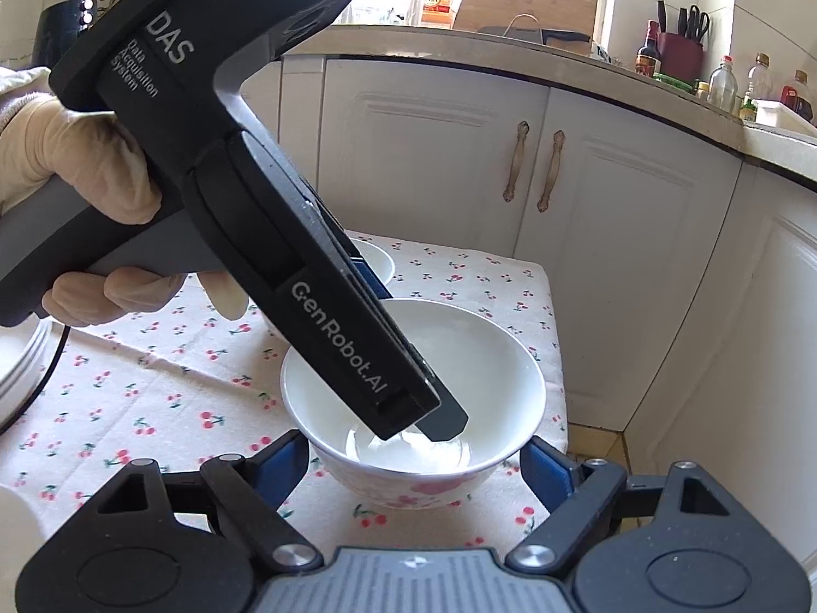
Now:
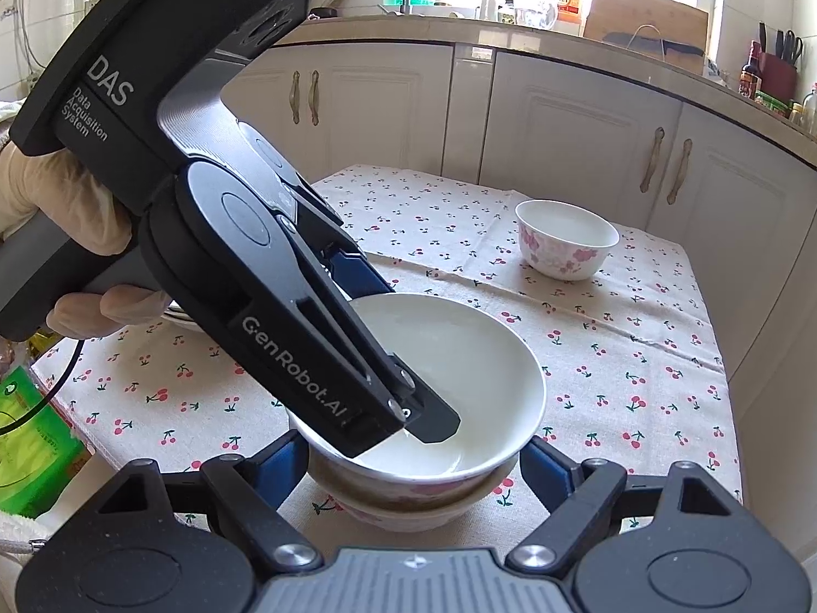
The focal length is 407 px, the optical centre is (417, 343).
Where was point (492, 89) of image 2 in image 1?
[322, 103]
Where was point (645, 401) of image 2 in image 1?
hidden
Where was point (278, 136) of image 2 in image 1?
hidden
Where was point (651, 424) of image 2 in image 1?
hidden
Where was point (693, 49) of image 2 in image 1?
[579, 36]
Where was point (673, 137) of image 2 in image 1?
[539, 130]
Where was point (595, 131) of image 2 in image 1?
[442, 136]
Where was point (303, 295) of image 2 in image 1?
moved
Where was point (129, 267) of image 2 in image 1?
on the gripper
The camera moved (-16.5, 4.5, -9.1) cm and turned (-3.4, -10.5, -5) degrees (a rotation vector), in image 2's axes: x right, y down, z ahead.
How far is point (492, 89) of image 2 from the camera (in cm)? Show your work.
Match in image 1: (322, 103)
Lens distortion: too large to triangulate
Estimated depth ≈ 69.0 cm
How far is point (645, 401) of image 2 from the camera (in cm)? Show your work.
Match in image 1: hidden, so can't triangulate
Estimated depth ≈ 26.5 cm
